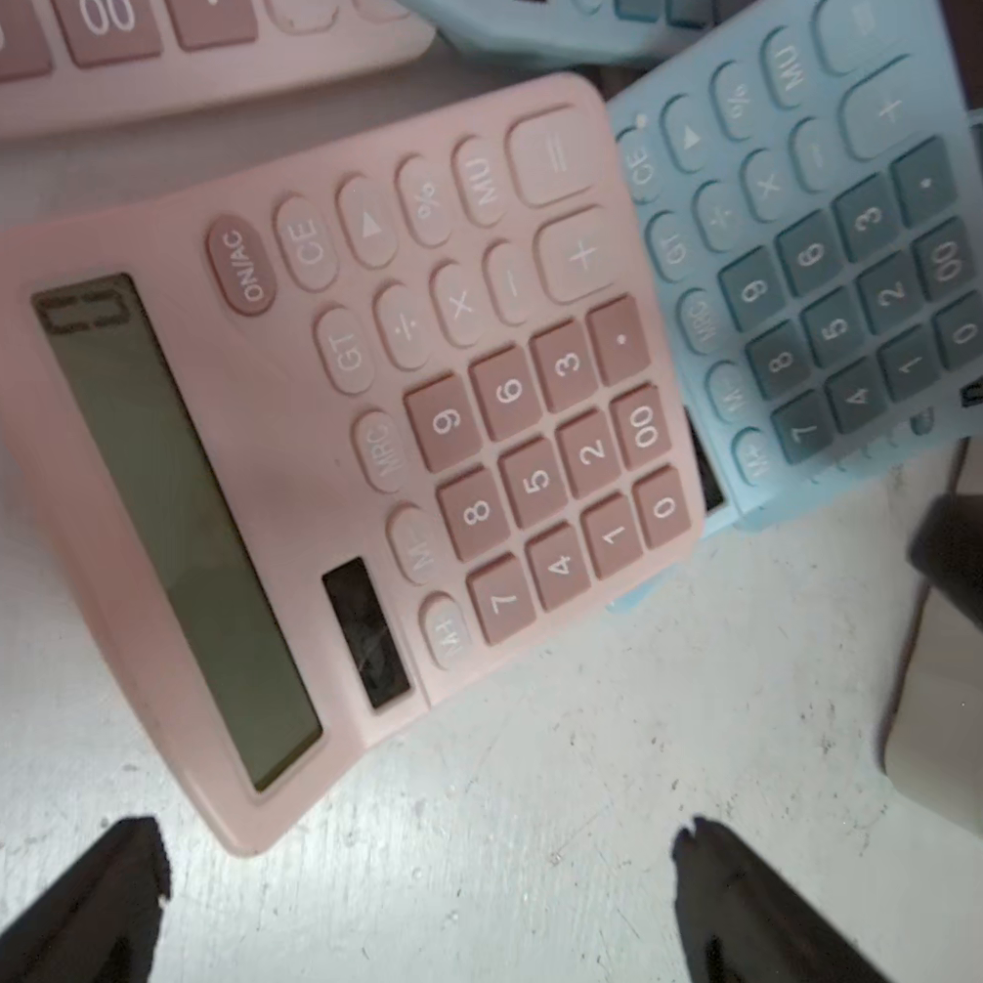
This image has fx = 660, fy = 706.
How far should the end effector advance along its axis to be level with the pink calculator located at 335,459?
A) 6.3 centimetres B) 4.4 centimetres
A

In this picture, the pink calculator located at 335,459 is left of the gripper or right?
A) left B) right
A

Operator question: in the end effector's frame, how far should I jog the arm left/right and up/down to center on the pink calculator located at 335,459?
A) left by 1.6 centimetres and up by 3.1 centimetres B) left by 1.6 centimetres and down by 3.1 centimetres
A

